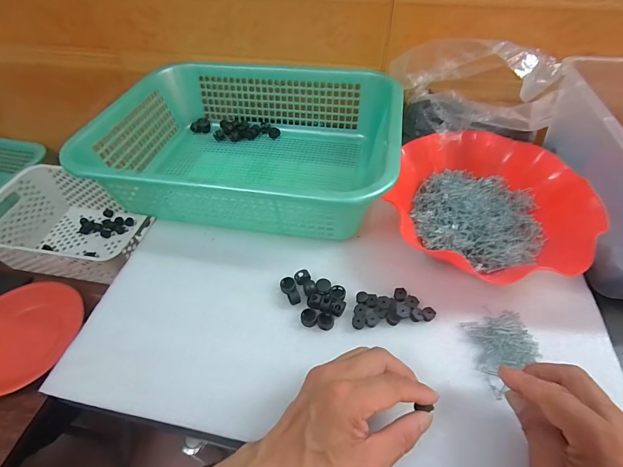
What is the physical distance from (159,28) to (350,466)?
62.7cm

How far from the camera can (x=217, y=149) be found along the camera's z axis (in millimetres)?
562

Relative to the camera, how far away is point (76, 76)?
1.151 metres

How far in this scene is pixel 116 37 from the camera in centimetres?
56.1

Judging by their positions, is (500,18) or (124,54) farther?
(124,54)

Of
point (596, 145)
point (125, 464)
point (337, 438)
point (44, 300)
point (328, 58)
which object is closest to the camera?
point (337, 438)

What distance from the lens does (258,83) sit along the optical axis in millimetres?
565

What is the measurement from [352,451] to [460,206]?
304 millimetres

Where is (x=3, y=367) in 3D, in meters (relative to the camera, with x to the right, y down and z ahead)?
(-0.478, 0.208, 0.536)

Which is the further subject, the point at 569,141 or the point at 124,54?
the point at 124,54

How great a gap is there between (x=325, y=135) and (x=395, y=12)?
0.646 ft

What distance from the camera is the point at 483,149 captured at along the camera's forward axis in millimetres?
457

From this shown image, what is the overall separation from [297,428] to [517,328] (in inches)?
9.17

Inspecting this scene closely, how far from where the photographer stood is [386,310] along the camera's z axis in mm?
354

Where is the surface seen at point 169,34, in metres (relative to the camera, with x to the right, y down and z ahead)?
(-0.226, -0.317, 0.550)

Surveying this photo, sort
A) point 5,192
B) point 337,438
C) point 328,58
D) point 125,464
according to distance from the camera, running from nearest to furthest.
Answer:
point 337,438 → point 328,58 → point 5,192 → point 125,464

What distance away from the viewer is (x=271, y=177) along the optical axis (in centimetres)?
50.5

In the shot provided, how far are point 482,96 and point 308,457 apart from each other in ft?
1.705

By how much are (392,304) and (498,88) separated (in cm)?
36.8

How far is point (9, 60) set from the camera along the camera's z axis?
3.337 feet

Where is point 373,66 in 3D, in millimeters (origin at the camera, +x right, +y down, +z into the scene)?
(93, -252, 521)

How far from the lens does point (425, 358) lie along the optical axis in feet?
1.094

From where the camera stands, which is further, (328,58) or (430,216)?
(328,58)
